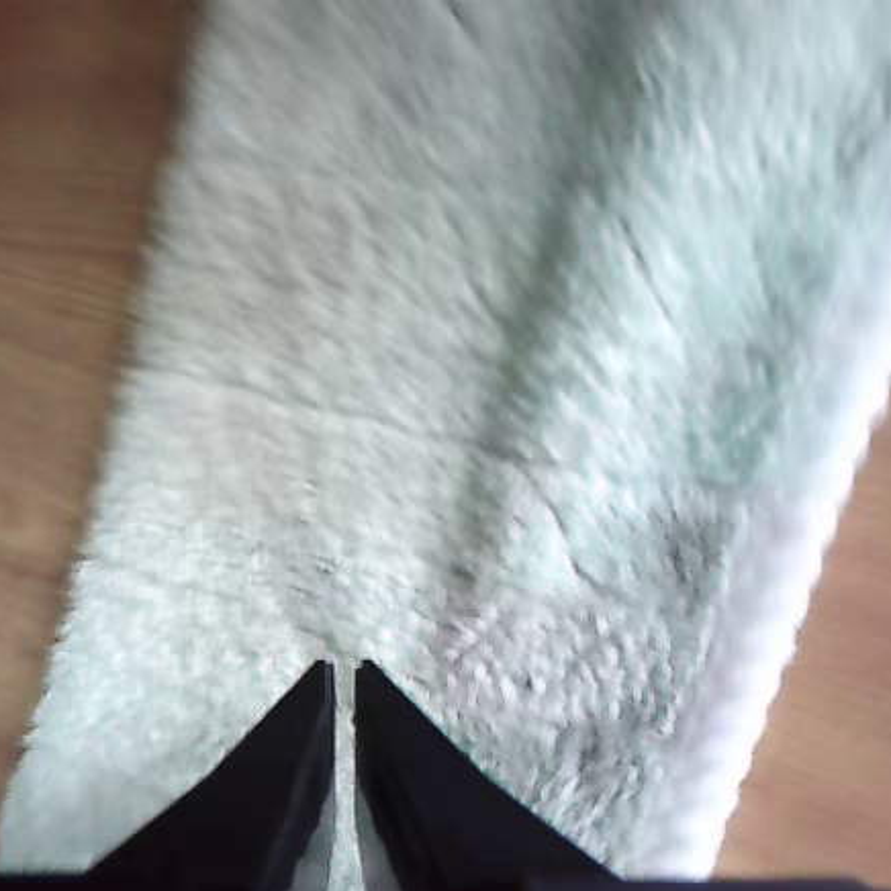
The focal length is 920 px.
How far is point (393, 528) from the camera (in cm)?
17.0
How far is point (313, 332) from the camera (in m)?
0.18
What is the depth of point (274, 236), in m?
0.19
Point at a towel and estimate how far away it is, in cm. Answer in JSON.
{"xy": [532, 295], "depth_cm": 15.9}
